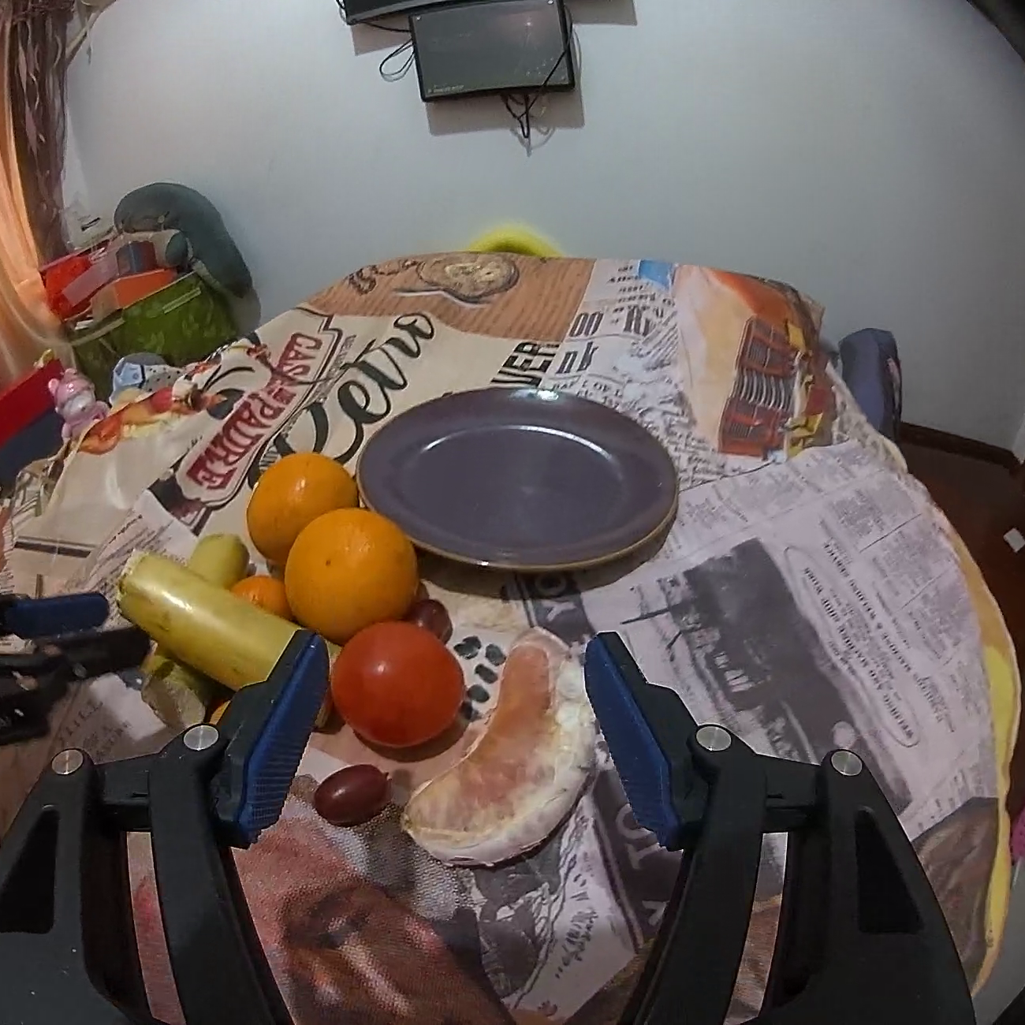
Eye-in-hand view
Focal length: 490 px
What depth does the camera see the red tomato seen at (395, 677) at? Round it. 17 centimetres.
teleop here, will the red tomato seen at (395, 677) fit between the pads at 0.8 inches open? No
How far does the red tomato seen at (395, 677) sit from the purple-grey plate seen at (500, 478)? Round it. My estimate is 17 centimetres.
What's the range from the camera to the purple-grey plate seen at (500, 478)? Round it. Estimated at 30 centimetres.
